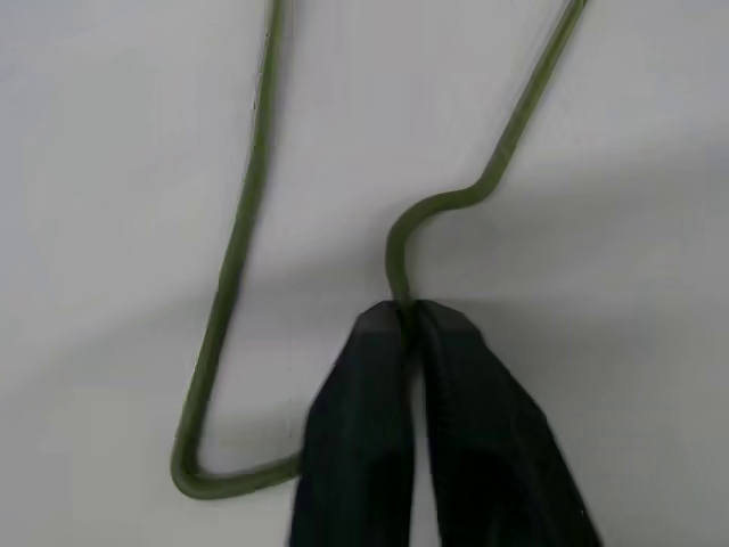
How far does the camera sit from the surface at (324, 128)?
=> About 10.5 centimeters.
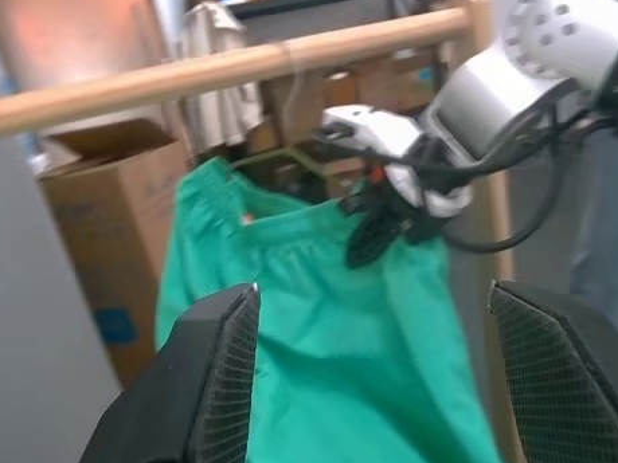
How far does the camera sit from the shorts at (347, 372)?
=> About 41.0 centimeters.
